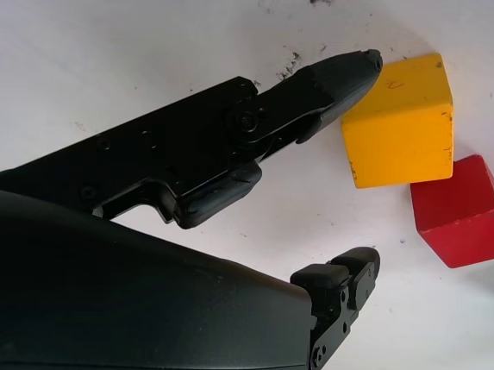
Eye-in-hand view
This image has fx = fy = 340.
- the yellow block span across: 4.8cm.
- the yellow block depth: 15.2cm.
